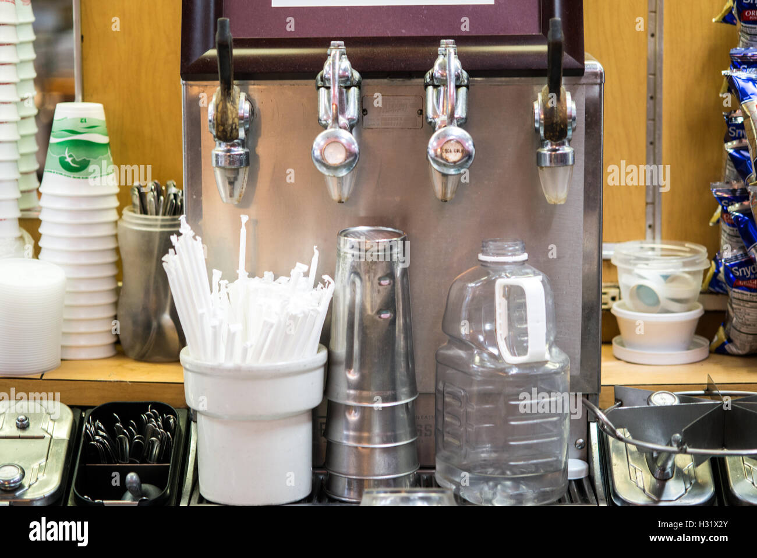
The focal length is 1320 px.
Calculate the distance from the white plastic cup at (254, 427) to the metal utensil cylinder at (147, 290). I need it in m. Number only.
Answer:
0.34
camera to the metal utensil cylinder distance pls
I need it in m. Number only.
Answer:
1.58
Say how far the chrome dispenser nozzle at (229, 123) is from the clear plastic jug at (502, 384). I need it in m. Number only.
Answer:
0.39
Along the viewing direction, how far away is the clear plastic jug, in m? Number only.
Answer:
1.36
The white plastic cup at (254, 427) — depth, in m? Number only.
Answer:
1.30
